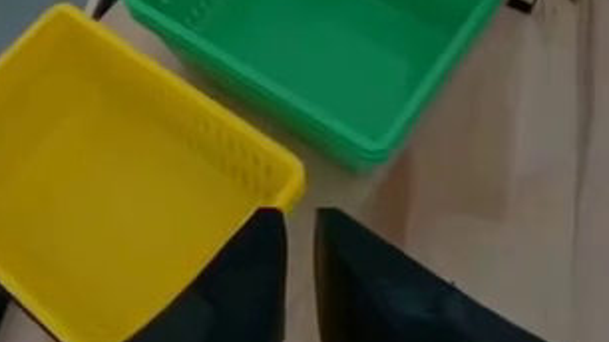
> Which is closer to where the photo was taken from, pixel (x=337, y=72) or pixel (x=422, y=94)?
pixel (x=422, y=94)
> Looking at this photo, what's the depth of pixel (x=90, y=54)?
approximately 306 millimeters
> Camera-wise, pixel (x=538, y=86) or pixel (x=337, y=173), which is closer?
pixel (x=337, y=173)
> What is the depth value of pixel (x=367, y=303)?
approximately 79 millimeters
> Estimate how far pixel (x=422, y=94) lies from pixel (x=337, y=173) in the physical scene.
approximately 71 millimeters
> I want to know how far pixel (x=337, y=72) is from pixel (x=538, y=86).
approximately 230 millimeters
